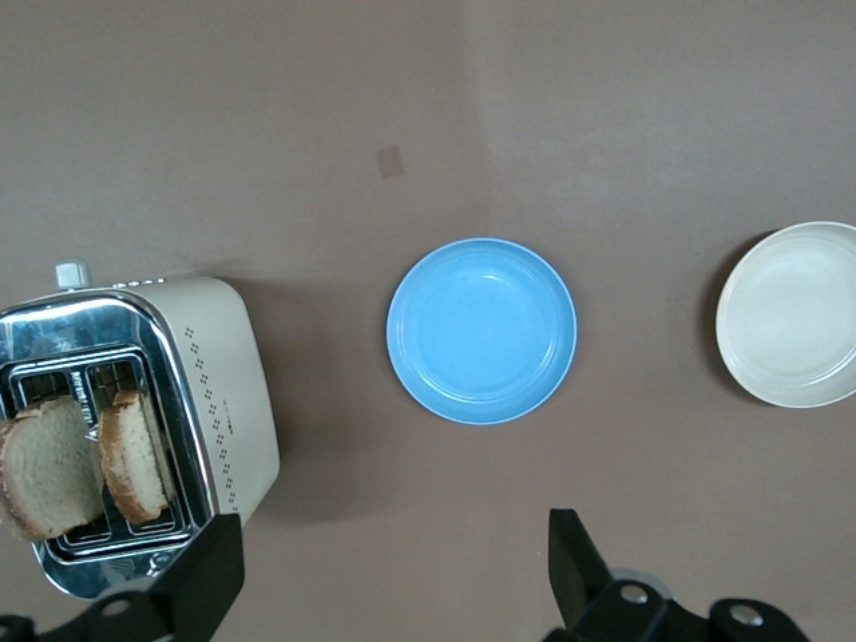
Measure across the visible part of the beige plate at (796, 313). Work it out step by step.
Real span ≈ 19.0 cm
Opposite edges: (785, 229), (785, 407)
Span in pixels = 407 - 229 = 178 px
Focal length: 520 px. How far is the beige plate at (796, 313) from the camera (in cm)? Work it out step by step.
Depth = focal length * real span / span in pixels = 520 * 19.0 / 178 = 55.5 cm
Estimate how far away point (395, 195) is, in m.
0.545
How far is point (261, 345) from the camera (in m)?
0.570
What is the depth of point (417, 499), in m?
0.598
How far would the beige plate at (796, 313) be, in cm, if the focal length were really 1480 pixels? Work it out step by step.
Depth = focal length * real span / span in pixels = 1480 * 19.0 / 178 = 158.0 cm
